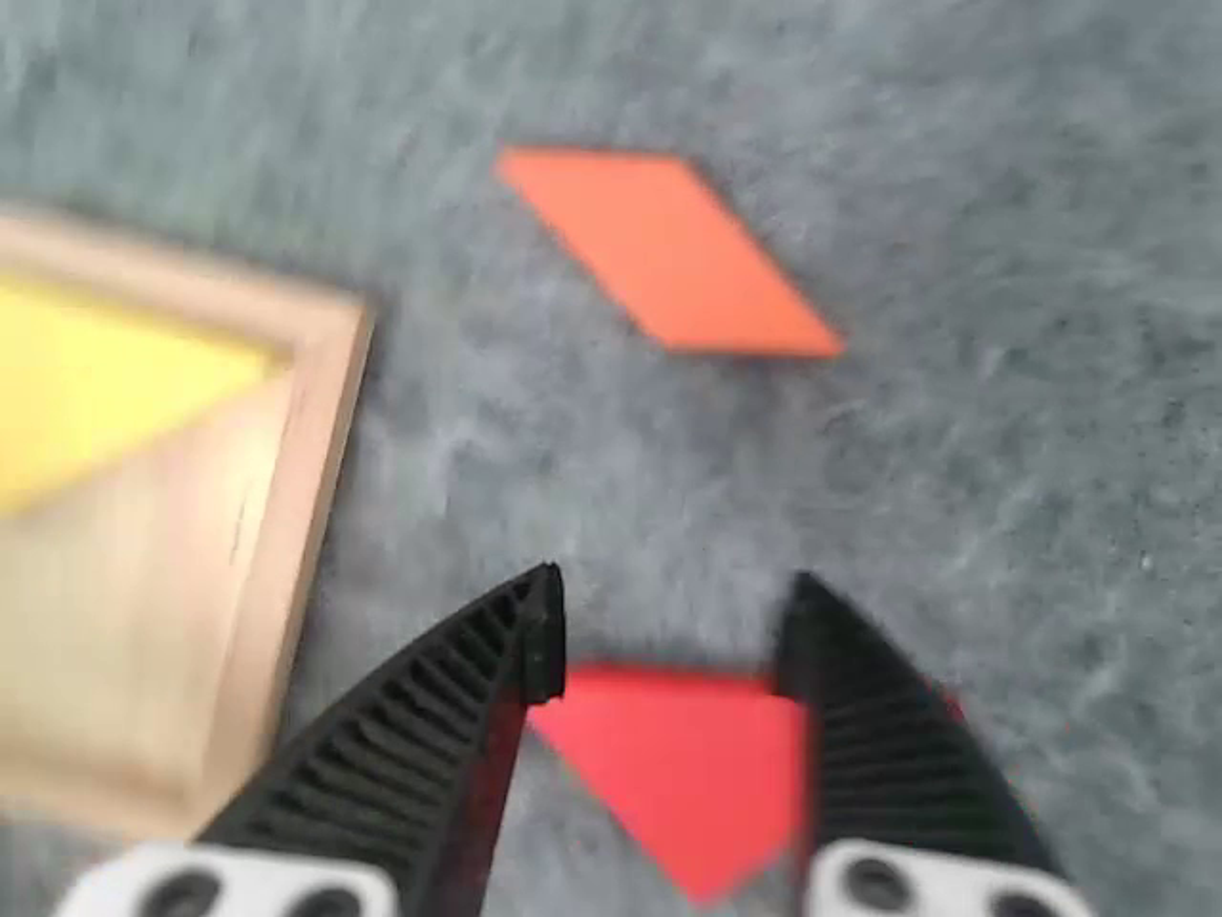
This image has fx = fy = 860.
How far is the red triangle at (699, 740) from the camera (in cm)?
17.5
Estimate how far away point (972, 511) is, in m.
0.175
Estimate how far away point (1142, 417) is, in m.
0.172
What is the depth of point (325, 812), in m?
0.081
